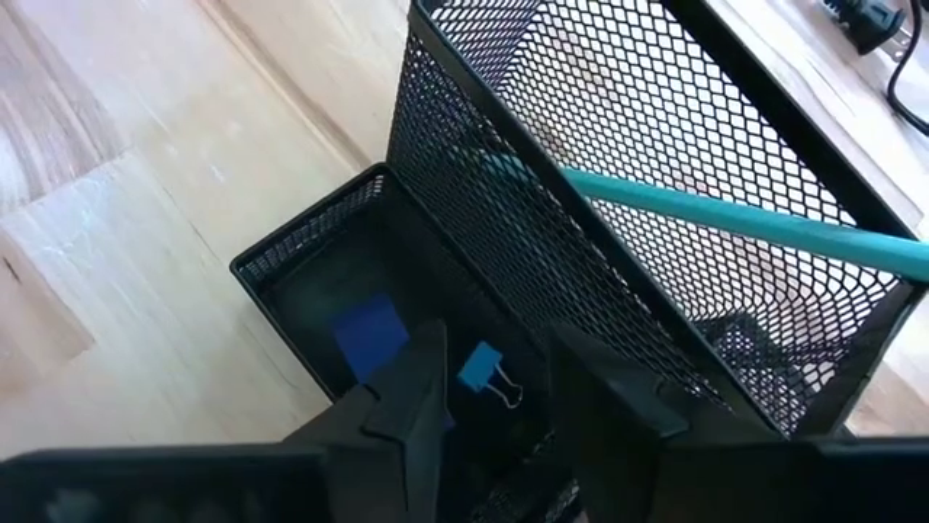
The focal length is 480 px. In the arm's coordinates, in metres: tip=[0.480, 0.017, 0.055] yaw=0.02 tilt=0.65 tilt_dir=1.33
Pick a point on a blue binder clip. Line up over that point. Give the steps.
Blue binder clip: at (486, 372)
Where the gripper would land: (460, 356)
Gap right in the picture ≈ 0.010 m
Gap up in the picture ≈ -0.005 m
Picture right, in the arm's axes = (cos(yaw), sin(yaw)) = (cos(0.02), sin(0.02)) = (1.000, 0.020)
Picture up, in the arm's axes = (-sin(yaw), cos(yaw)) = (-0.020, 1.000)
Move = gap right × picture right + gap up × picture up = 0.010 × (1.000, 0.020) + (-0.005) × (-0.020, 1.000) = (0.010, -0.005) m
Goal = tip + move = (0.480, 0.017) + (0.010, -0.005) = (0.490, 0.012) m
Length of the move = √(0.010² + (-0.005)²) = 0.011 m
Lined up to begin with (within 0.02 m)? 0.011 < 0.02, so yes
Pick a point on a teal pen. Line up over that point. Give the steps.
Teal pen: at (726, 218)
Where the gripper would land: (460, 356)
Gap right in the picture ≈ 0.048 m
Gap up in the picture ≈ 0.028 m
Picture right, in the arm's axes = (cos(yaw), sin(yaw)) = (cos(0.02), sin(0.02)) = (1.000, 0.020)
Picture up, in the arm's axes = (-sin(yaw), cos(yaw)) = (-0.020, 1.000)
Move = gap right × picture right + gap up × picture up = 0.048 × (1.000, 0.020) + 0.028 × (-0.020, 1.000) = (0.047, 0.029) m
Goal = tip + move = (0.480, 0.017) + (0.047, 0.029) = (0.527, 0.046) m
Length of the move = √(0.047² + 0.029²) = 0.055 m
Lined up to begin with (within 0.02 m)? 0.055 ≥ 0.02, so no
